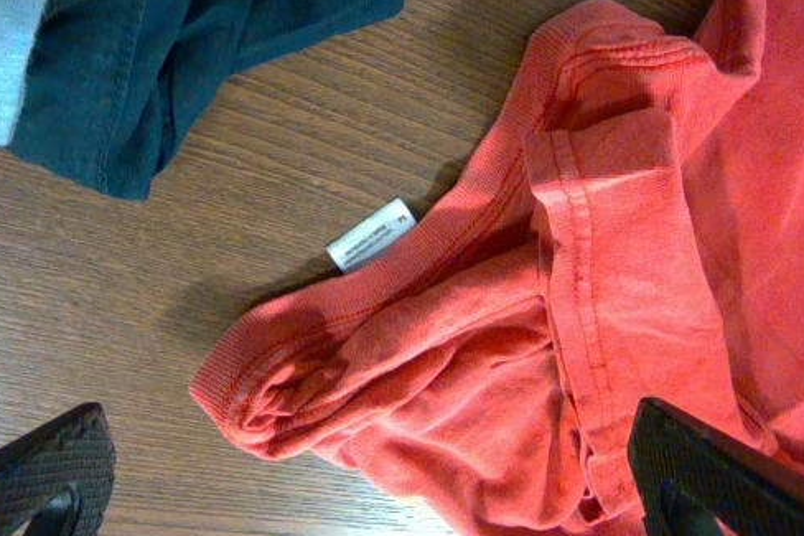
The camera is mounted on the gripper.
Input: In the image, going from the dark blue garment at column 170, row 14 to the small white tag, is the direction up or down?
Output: down
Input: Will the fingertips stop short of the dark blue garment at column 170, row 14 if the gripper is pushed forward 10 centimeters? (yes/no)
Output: no
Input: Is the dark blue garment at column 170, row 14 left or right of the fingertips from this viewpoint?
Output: left
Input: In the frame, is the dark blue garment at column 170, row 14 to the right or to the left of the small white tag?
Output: left
